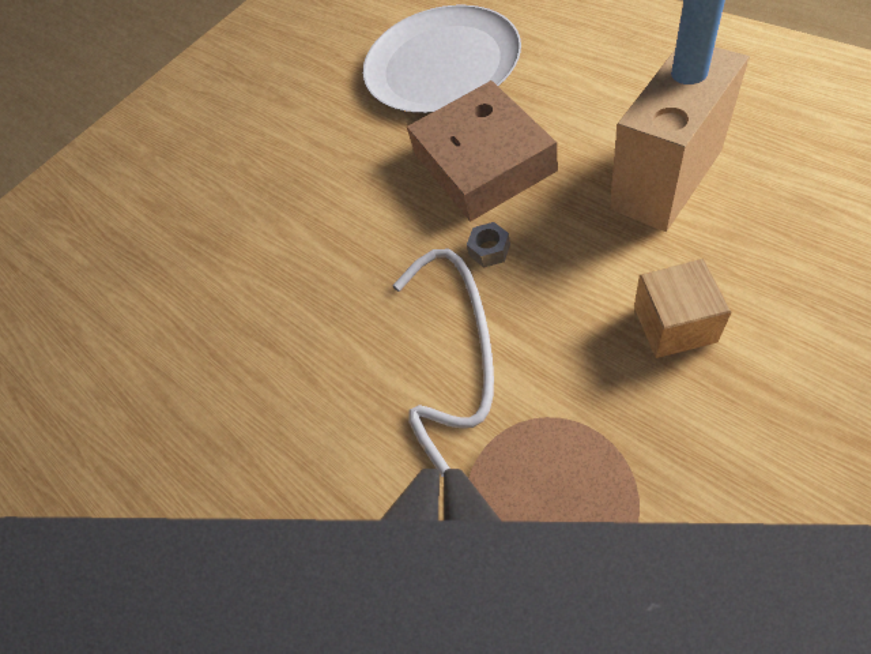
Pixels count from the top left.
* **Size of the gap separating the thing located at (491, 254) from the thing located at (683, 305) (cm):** 9.1 cm
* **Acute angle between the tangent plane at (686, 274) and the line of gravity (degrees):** 90 deg
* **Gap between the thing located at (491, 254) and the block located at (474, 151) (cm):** 1.7 cm
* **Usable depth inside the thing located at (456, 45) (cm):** 0.8 cm
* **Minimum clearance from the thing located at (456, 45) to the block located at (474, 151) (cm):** 0.9 cm
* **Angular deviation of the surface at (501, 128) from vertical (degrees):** 90 deg
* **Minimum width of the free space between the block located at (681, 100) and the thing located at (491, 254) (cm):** 7.3 cm
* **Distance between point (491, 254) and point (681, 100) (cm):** 14.5 cm
